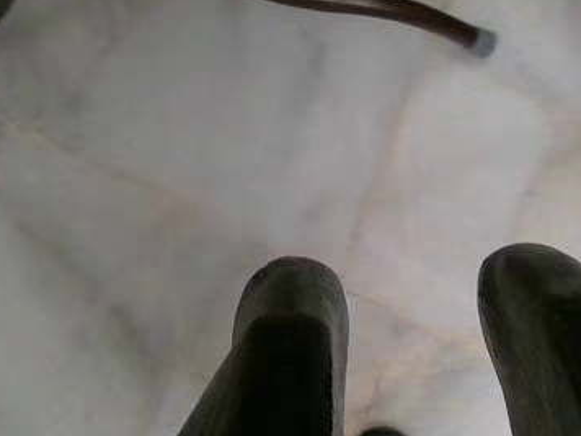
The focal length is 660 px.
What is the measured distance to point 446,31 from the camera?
0.63 m

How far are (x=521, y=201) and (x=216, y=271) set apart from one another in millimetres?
319

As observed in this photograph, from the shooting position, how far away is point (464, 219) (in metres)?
0.65

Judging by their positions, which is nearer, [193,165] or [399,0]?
[399,0]

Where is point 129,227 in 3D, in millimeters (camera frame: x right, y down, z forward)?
(-170, 12, 718)

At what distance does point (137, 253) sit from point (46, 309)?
0.12 meters

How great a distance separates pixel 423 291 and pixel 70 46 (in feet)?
1.63

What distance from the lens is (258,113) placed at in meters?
0.71

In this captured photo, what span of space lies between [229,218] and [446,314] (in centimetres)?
24.5

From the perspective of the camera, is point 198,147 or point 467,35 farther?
point 198,147

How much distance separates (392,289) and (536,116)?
0.747 ft

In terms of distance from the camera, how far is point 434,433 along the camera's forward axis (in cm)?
61.8

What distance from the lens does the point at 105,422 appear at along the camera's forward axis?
2.248 feet

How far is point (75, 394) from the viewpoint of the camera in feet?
2.29

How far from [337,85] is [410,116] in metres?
0.09

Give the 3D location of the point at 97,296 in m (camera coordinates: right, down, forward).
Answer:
(-0.203, 0.085, 0.711)

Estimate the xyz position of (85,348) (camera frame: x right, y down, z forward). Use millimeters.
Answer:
(-214, 139, 703)

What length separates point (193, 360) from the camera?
26.68 inches

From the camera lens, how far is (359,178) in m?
0.68

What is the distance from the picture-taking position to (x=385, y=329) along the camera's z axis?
64.6 cm
